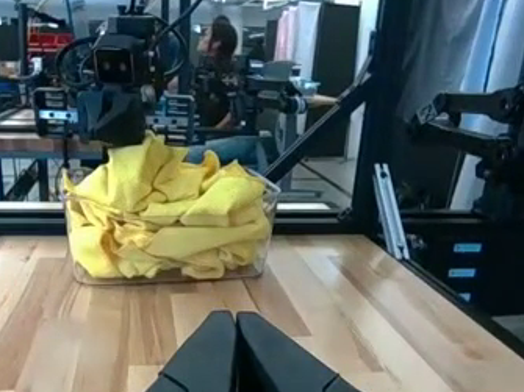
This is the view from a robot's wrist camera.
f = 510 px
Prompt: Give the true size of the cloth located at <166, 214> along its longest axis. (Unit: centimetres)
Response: 23.0

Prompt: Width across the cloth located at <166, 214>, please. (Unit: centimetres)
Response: 13.9

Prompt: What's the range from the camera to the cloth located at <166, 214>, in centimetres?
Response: 56.0

